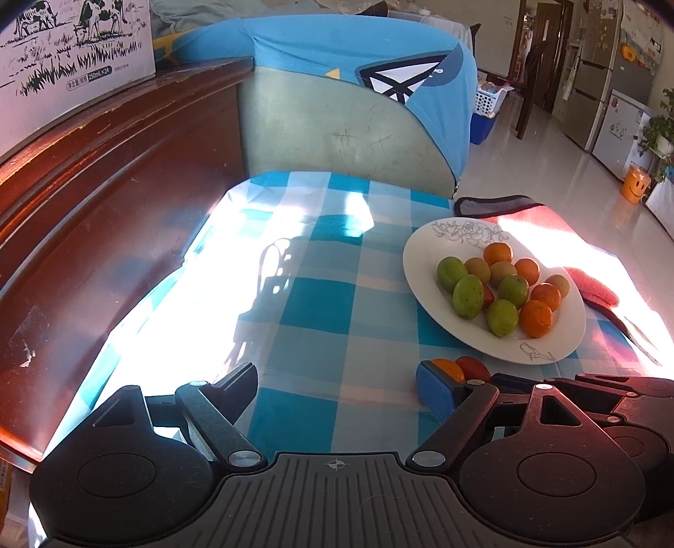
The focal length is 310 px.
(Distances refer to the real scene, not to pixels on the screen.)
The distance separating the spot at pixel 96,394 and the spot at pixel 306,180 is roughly 356 mm.
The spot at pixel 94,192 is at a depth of 163 mm.
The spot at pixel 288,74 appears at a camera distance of 331 mm.
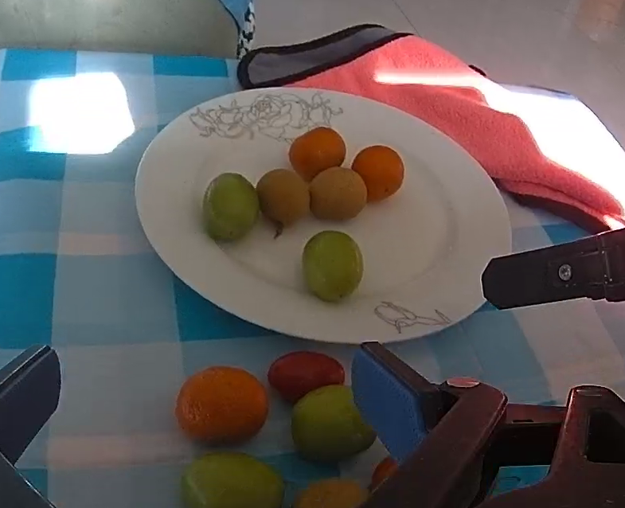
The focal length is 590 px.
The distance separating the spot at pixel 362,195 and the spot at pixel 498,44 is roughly 1237 mm.
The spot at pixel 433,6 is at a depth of 1428 mm.
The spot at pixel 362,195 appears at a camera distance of 310 mm.
